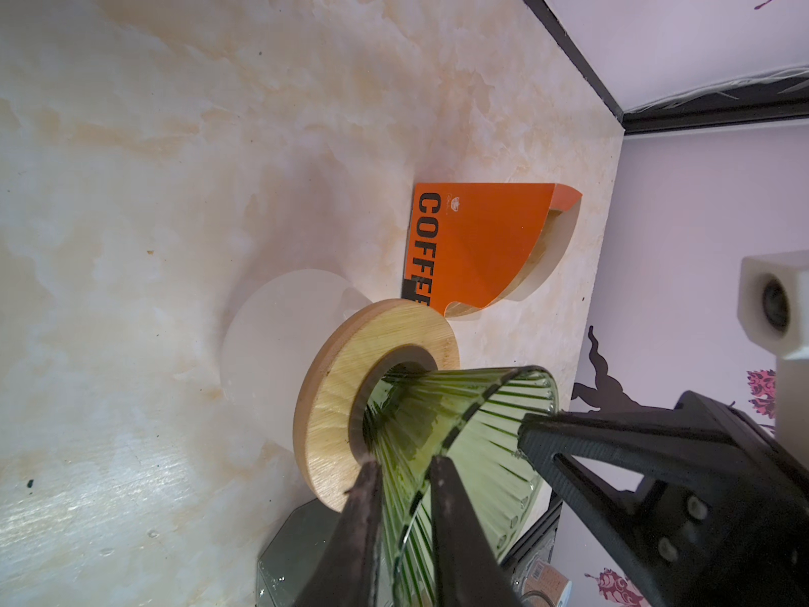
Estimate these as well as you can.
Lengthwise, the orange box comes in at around 12 cm.
